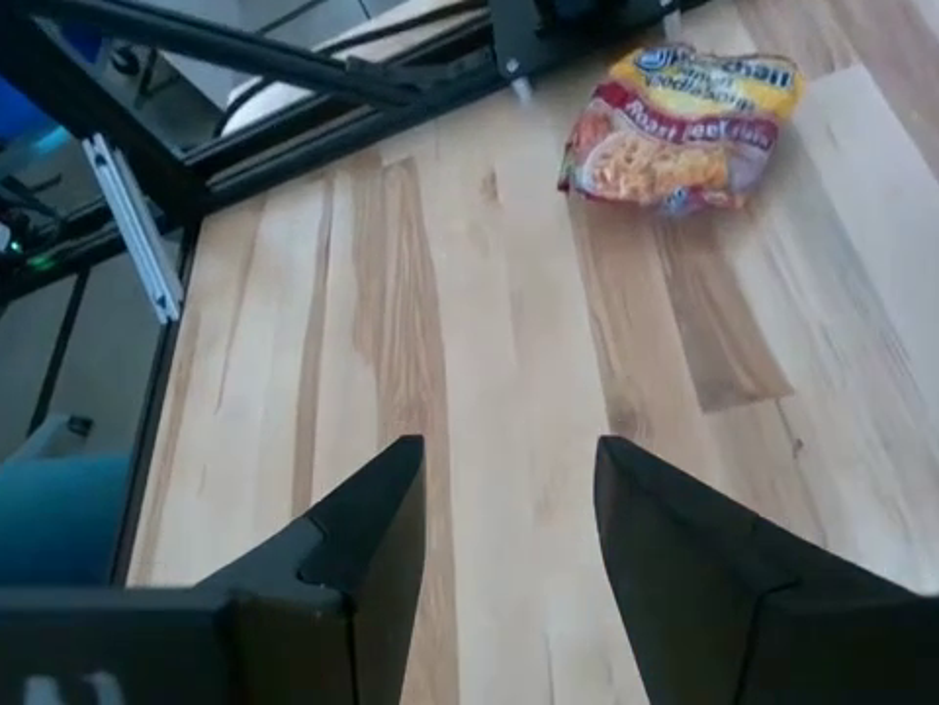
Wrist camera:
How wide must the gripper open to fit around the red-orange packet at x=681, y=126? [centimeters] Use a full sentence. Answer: The width across the red-orange packet at x=681, y=126 works out to 10.3 cm.
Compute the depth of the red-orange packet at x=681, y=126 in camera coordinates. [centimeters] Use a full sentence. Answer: The red-orange packet at x=681, y=126 appears at a camera distance of 33.4 cm.
